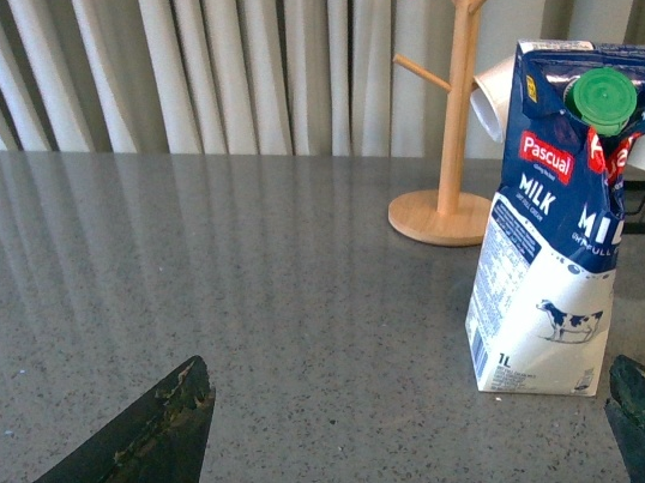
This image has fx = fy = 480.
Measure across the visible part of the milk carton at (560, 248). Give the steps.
Actual size ≈ 19.9 cm
Edge pixels: (534, 392), (598, 45)
Size in the image = √((598 − 534)² + (392 − 45)²) = 353 px
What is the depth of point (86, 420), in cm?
27.8
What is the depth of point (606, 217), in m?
0.210
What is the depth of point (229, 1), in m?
0.616
